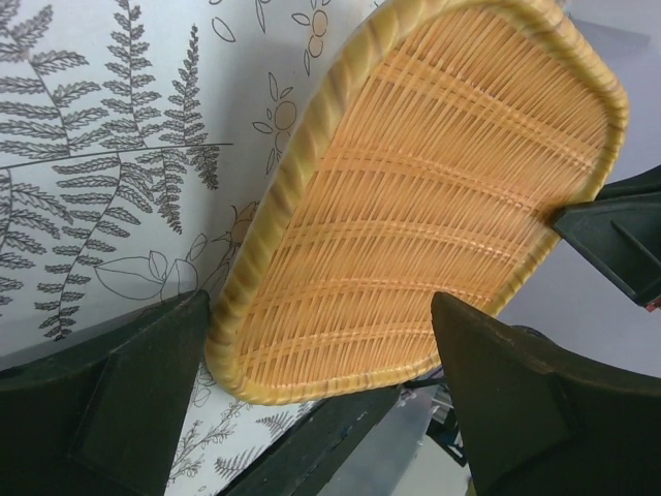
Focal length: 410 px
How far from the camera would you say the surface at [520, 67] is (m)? 0.158 m
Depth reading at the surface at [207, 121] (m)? 0.126 m
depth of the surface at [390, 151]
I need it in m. 0.161 m
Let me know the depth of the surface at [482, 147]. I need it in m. 0.182 m
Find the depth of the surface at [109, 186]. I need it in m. 0.108 m
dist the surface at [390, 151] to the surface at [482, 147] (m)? 0.051 m
